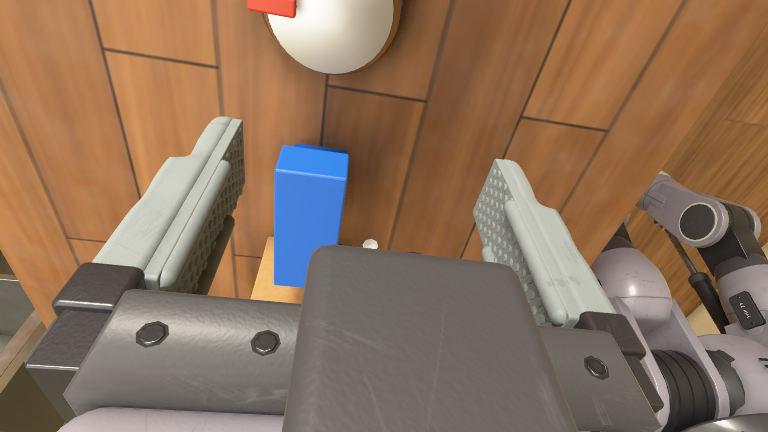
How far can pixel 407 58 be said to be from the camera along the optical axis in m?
0.332

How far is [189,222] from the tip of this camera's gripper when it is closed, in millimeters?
75

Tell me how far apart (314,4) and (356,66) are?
0.049 m

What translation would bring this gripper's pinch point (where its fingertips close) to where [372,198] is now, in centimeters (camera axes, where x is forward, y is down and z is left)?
(26.6, 0.0, 0.6)

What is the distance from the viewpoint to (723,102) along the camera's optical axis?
1164mm

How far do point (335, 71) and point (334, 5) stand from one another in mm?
44

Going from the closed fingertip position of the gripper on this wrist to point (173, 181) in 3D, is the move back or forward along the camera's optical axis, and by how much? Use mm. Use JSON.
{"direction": "back", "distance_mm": 50}

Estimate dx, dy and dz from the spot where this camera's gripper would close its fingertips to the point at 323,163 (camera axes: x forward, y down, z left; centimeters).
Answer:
(12.8, -1.9, 3.7)

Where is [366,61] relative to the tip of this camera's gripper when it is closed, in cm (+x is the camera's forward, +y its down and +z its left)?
(12.8, -9.3, 0.7)

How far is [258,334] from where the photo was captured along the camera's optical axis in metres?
0.067

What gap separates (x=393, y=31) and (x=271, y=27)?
8.4 centimetres

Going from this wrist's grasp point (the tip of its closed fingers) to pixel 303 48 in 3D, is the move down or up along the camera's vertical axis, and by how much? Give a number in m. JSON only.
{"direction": "up", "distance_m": 0.099}

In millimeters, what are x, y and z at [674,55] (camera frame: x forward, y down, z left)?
(338, -137, -247)

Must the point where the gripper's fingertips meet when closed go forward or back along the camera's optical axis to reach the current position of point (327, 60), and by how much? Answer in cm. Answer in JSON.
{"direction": "forward", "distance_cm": 12.6}

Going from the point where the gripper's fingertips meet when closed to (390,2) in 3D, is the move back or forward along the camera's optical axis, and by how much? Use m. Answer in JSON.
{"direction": "forward", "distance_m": 0.105}

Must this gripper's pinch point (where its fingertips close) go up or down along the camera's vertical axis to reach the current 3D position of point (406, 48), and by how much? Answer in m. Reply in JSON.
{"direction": "up", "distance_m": 0.120}

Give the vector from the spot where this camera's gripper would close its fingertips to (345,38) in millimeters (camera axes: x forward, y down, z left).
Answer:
(115, -104, 20)

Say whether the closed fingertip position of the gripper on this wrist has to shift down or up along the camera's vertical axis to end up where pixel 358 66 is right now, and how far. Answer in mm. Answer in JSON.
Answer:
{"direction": "up", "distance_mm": 90}

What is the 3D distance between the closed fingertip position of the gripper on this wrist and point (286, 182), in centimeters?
13.3

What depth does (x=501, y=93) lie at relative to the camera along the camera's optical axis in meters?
0.354
